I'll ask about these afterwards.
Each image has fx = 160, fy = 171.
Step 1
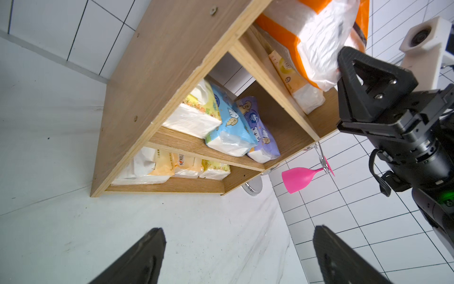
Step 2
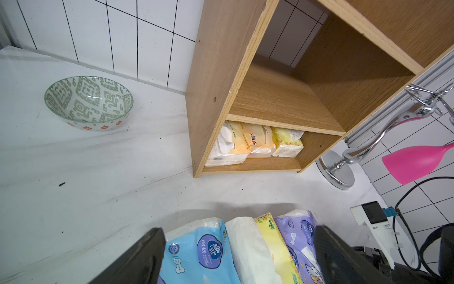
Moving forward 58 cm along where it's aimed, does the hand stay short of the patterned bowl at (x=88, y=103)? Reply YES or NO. NO
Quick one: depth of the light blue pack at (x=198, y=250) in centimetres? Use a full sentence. The camera depth at the light blue pack at (x=198, y=250) is 22.1 cm.
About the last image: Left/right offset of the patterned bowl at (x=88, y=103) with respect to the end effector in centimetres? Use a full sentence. With respect to the gripper tips, the lateral displacement of the patterned bowl at (x=88, y=103) is 28.8 cm to the left.
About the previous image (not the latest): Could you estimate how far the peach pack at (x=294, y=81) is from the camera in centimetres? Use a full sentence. The peach pack at (x=294, y=81) sits 30.6 cm from the camera.
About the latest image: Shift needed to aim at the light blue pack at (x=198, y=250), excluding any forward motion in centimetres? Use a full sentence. To aim the arm at the light blue pack at (x=198, y=250), jog it 5.0 cm to the left and 13.7 cm down.
